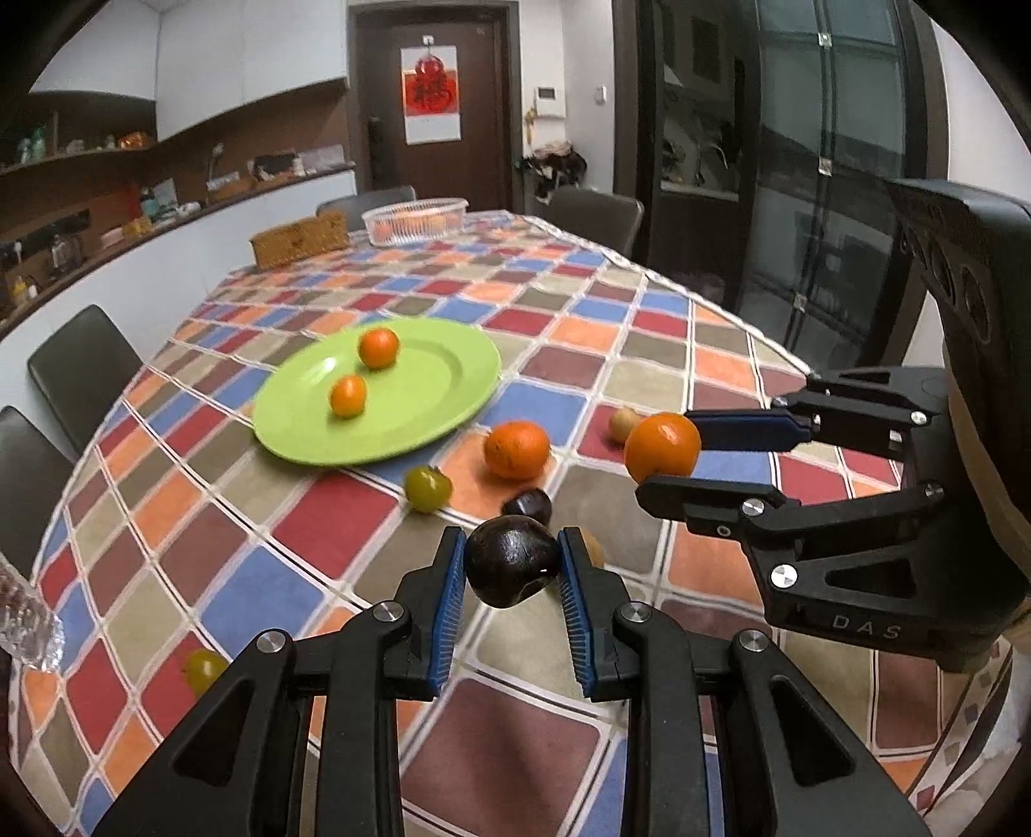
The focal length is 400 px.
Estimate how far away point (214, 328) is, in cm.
52.8
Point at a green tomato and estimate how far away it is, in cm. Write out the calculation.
Pixel: (427, 489)
Edges: (417, 466), (438, 508)
Span in the image = √((438 − 417)² + (508 − 466)²) = 47 px
True span ≈ 2.7 cm
Distance from the camera = focal length × true span ÷ span in the image = 400 × 2.7 ÷ 47 = 23.0 cm
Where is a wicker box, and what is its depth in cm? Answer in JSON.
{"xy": [320, 234], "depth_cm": 80.7}
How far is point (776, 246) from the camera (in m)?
1.05
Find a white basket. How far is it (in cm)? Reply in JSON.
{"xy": [431, 219], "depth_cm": 80.3}
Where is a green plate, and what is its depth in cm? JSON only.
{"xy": [442, 379], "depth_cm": 33.5}
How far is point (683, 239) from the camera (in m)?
1.95
